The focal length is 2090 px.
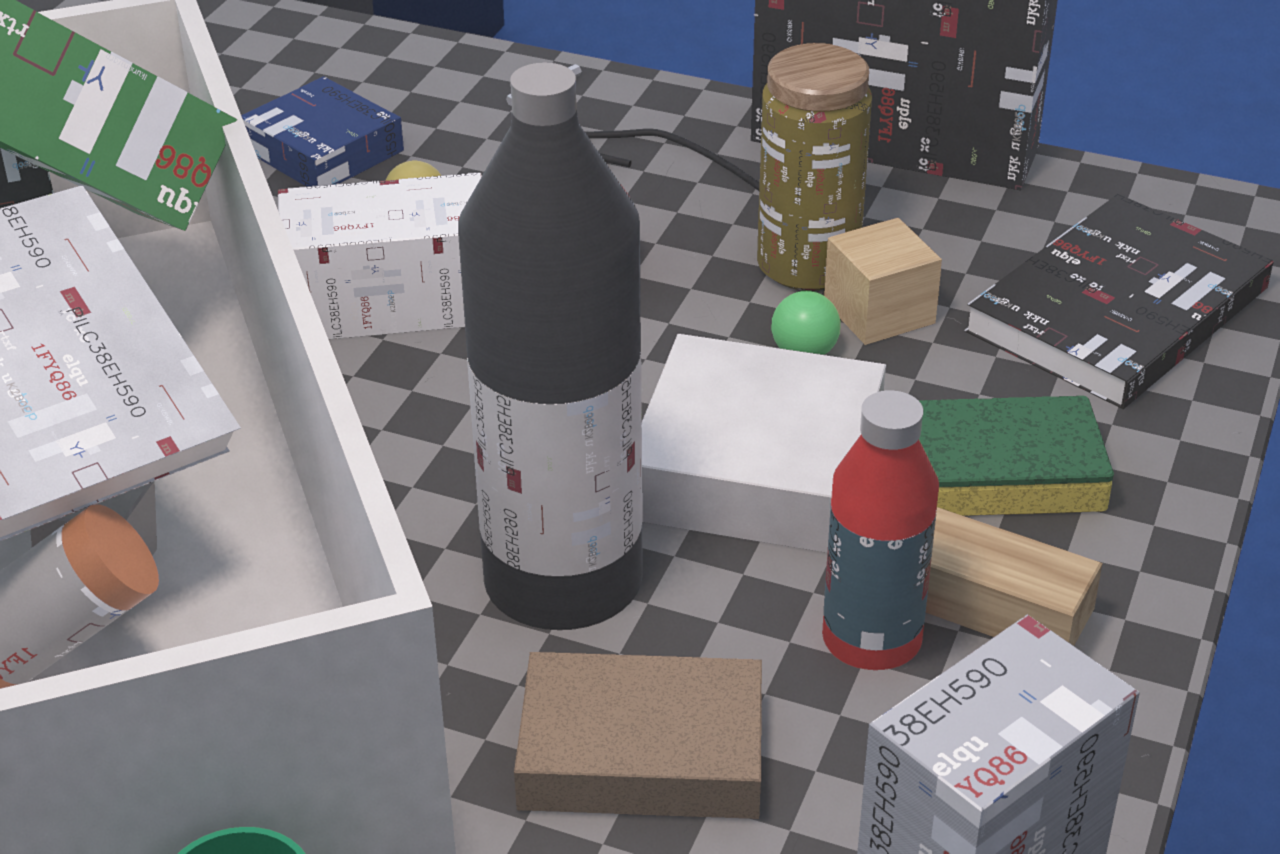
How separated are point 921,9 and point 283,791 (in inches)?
28.70

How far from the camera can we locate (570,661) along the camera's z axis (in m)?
1.063

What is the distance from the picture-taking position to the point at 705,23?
3.412 meters

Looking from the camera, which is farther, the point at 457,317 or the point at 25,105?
the point at 457,317

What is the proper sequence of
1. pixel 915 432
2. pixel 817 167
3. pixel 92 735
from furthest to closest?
1. pixel 817 167
2. pixel 915 432
3. pixel 92 735

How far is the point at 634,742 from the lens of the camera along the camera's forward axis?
102.0cm

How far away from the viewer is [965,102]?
1.426 metres

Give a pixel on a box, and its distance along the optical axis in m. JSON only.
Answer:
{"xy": [380, 252], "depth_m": 1.288}

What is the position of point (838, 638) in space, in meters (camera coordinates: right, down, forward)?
(0.104, 0.111, 1.095)

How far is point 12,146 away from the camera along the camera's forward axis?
1135 mm

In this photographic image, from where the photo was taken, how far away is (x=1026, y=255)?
1.392 m

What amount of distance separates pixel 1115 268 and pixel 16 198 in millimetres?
683

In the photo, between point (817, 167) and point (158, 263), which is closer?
point (817, 167)

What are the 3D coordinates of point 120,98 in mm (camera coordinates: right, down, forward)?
(-289, -183, 1163)

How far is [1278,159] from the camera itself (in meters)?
3.078

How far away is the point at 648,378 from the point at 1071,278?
0.923ft

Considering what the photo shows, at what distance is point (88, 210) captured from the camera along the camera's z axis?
3.624 feet

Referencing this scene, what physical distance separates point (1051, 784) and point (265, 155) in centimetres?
83.9
